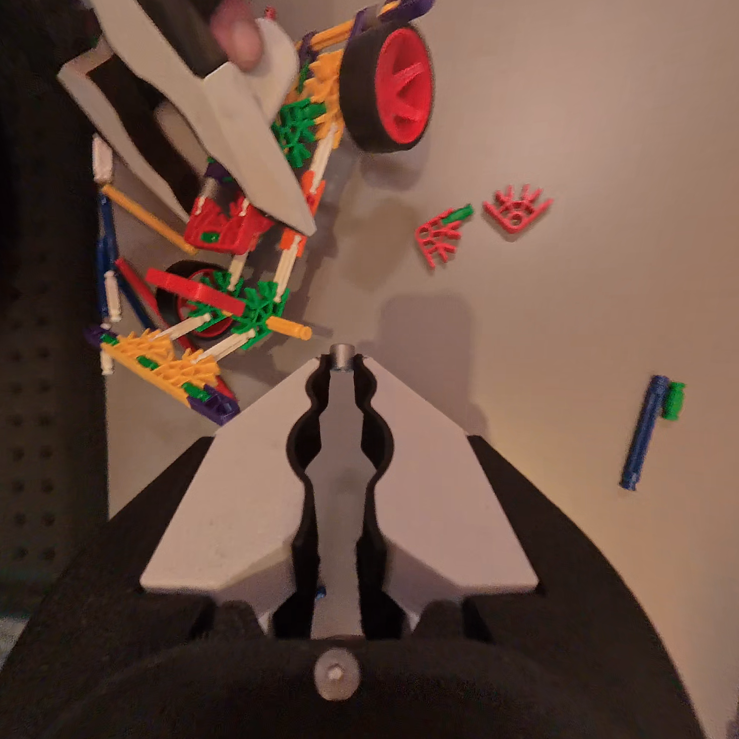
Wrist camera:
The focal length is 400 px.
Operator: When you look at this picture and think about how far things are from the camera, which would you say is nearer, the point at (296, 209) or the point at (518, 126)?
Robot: the point at (296, 209)
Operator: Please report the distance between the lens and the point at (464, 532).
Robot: approximately 7 centimeters
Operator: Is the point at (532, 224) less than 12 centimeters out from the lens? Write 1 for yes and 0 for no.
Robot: 0
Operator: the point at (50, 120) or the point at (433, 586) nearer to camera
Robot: the point at (433, 586)
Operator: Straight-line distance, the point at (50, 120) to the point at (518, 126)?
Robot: approximately 30 centimeters
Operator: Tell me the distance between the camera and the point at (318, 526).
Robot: approximately 22 centimeters
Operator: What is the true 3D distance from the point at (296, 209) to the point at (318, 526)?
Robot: approximately 16 centimeters
